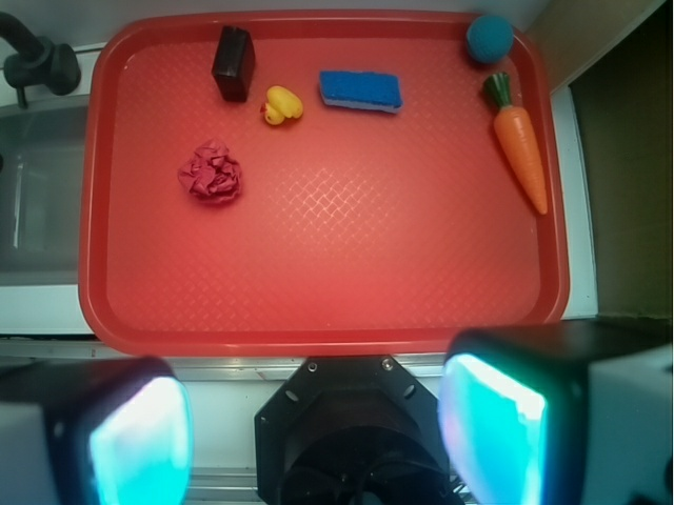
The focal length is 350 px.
Can you tell how far the red tray located at [348, 273] is from the camera (mm)? Roughly is fine. Format: JSON
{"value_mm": 293}
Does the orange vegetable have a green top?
Yes, it does.
Tell me the distance from the viewpoint to the black box located at [232, 64]. Use mm. Roughly is fine. Format: JSON
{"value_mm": 267}
Q: distance between the spot at pixel [341, 309] and the spot at pixel [497, 321] (mm)? Roughly is fine. Format: JSON
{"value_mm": 134}
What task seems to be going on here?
The gripper seems to be positioned to pick up or sort small objects on a tray.
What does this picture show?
A robot gripper's view looks down on a red tray holding several small objects, set beside a sink.
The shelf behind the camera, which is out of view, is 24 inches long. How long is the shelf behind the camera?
The shelf behind the camera is 24 inches long.
